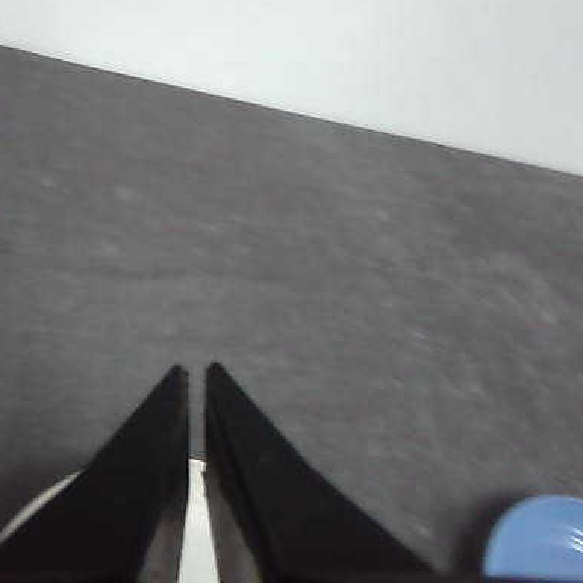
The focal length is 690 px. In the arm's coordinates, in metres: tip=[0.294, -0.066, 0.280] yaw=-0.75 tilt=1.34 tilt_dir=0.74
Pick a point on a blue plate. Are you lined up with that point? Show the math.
Blue plate: at (551, 538)
Where the gripper would land, going straight down: below the picture
Gap right in the picture ~ 0.316 m
Gap up in the picture ~ 0.165 m
Picture right, in the arm's axes = (cos(yaw), sin(yaw)) = (cos(-0.75), sin(-0.75)) = (0.732, -0.682)
Picture up, in the arm's axes = (-sin(yaw), cos(yaw)) = (0.682, 0.732)
Move = gap right * picture right + gap up * picture up = 0.316 * (0.732, -0.682) + 0.165 * (0.682, 0.732) = (0.344, -0.095) m
Target = tip + move = (0.294, -0.066) + (0.344, -0.095) = (0.638, -0.161) m
Length of the move = sqrt(0.344**2 + (-0.095)**2) = 0.357 m
Lined up (within 0.02 m)? 0.357 >= 0.02, so no
